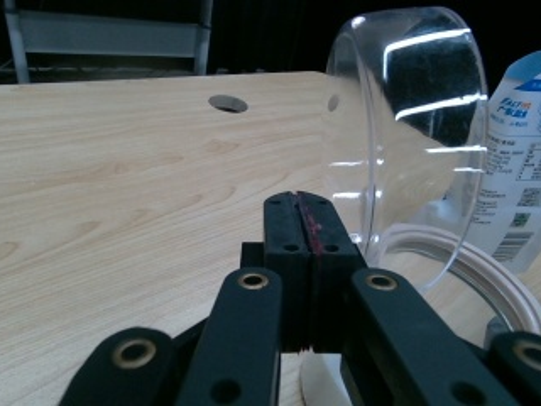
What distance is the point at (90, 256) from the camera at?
23.2 cm

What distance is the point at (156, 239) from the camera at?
25.8 cm

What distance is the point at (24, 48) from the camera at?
130.9 cm

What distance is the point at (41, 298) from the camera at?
20.2 cm

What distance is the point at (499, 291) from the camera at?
17.1 cm

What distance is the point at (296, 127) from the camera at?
44.9 cm

